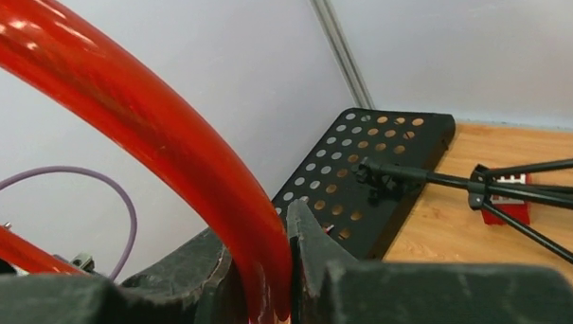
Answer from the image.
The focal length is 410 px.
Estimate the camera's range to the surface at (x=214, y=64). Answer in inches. 30.8 in
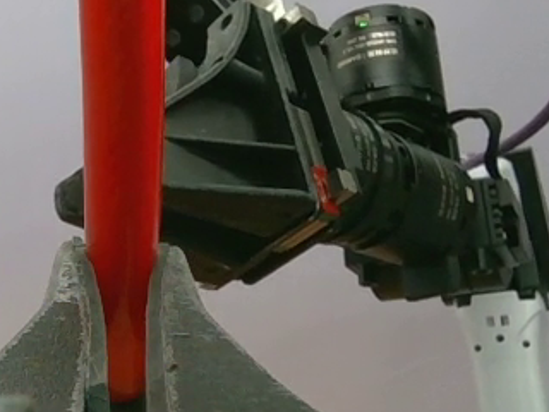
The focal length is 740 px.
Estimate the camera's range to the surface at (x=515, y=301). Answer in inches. 23.3 in
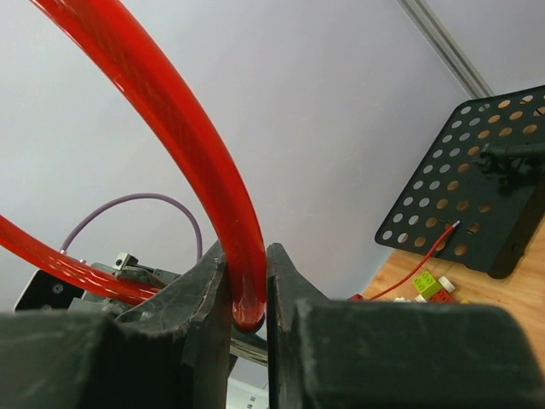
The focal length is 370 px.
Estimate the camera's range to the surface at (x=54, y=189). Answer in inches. 24.7 in
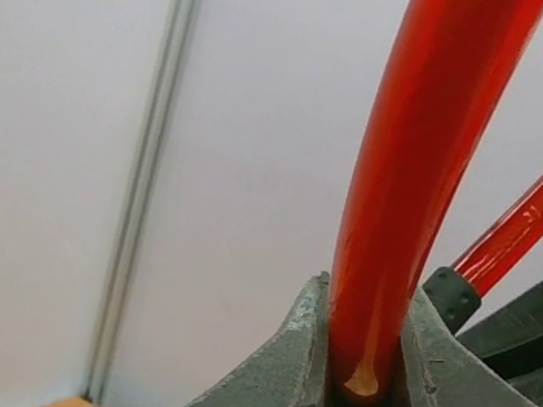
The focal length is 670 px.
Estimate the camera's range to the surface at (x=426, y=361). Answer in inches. 3.7 in
